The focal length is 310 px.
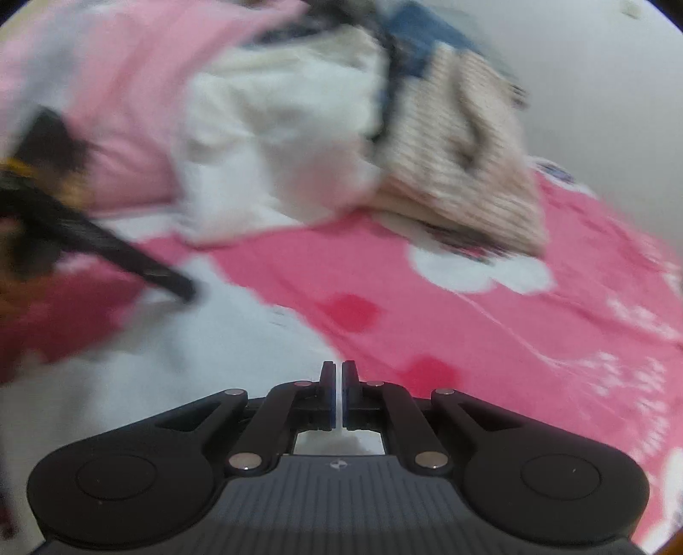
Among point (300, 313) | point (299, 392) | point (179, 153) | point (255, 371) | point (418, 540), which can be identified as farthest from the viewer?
point (179, 153)

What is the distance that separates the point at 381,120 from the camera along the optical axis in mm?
319

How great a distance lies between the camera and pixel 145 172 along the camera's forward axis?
1.150ft

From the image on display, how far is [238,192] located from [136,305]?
159 mm

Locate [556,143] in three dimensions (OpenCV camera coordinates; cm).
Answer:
(103.4, -70.9, 113.8)

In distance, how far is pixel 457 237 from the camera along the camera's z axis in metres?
0.384

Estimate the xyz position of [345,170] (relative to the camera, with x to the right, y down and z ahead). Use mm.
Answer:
(6, -126, 315)

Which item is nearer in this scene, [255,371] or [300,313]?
[255,371]

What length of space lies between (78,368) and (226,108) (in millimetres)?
307

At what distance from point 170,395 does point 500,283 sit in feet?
1.103

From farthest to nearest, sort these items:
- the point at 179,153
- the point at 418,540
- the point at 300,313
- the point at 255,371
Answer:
the point at 179,153, the point at 300,313, the point at 255,371, the point at 418,540

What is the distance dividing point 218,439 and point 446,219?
366 millimetres

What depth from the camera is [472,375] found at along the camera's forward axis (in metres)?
0.238

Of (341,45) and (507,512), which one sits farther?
(341,45)

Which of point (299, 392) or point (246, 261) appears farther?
point (246, 261)

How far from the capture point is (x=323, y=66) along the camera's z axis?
1.002 ft

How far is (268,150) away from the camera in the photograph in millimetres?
325

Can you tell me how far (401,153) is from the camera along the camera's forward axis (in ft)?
1.038

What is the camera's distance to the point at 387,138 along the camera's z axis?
1.072ft

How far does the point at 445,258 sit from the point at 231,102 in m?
0.308

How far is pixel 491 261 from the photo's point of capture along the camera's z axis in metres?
0.355

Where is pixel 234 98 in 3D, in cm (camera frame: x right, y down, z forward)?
(-12.0, -22.3, 30.5)

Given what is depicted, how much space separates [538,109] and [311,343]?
161.5cm
